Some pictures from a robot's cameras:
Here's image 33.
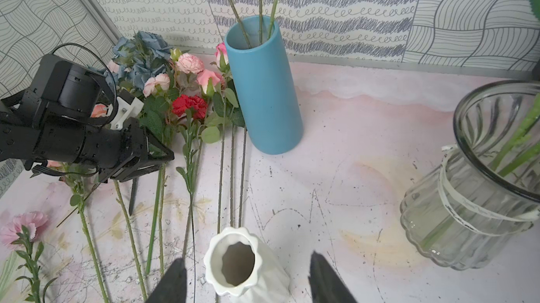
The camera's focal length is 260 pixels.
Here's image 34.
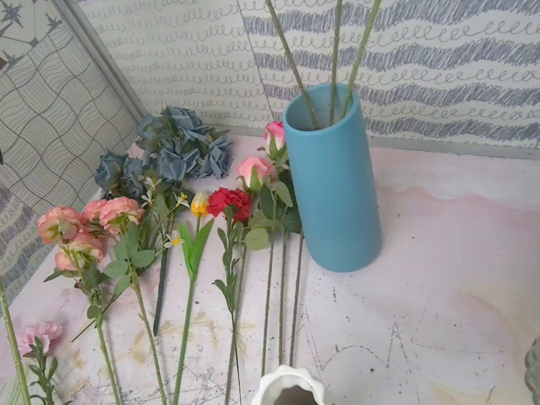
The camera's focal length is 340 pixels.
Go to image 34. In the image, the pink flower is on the left.
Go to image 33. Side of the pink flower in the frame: left.
